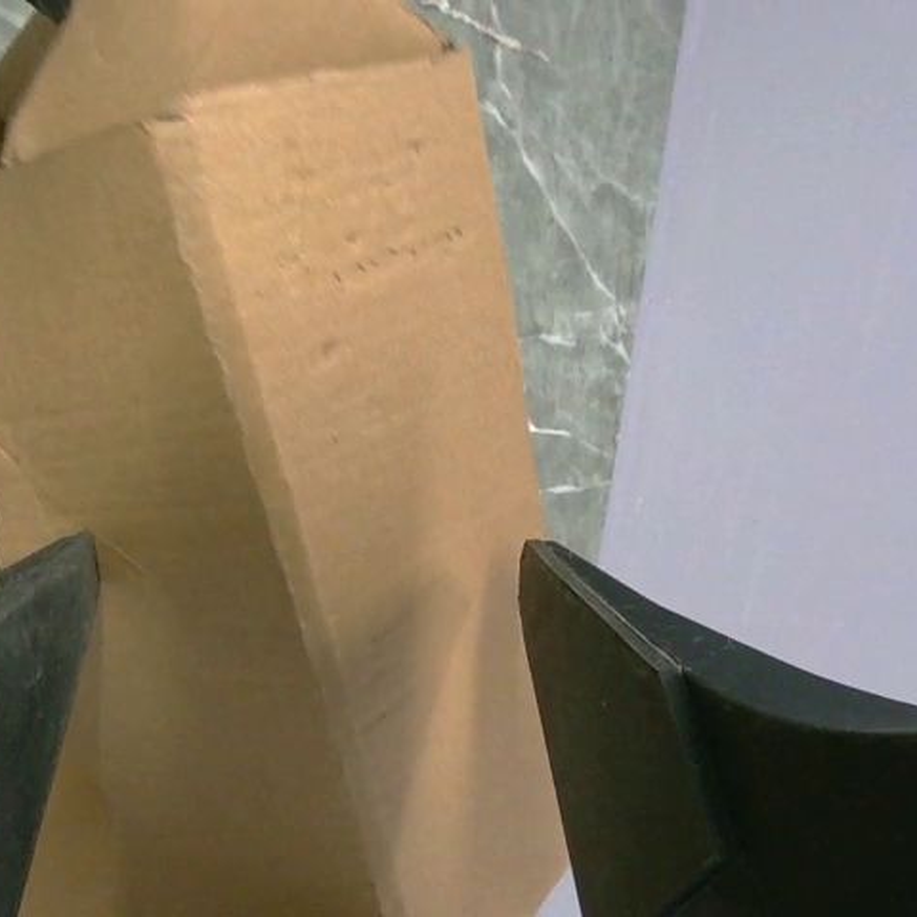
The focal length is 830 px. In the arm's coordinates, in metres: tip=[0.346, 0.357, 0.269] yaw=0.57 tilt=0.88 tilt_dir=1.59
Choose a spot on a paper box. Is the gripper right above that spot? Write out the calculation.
Paper box: at (186, 287)
Where the gripper would land: (307, 558)
Error right in the image ≈ -0.026 m
Error up in the image ≈ 0.046 m
Image right, in the arm's axes = (cos(yaw), sin(yaw)) = (cos(0.57), sin(0.57)) = (0.842, 0.540)
Image up, in the arm's axes = (-sin(yaw), cos(yaw)) = (-0.540, 0.842)
Move = error right × image right + error up × image up = -0.026 × (0.842, 0.540) + 0.046 × (-0.540, 0.842) = (-0.047, 0.025) m
Target = tip + move = (0.346, 0.357) + (-0.047, 0.025) = (0.299, 0.382) m
Distance to move = √((-0.047)² + 0.025²) = 0.053 m
Lined up (within 0.02 m)? 0.053 ≥ 0.02, so no
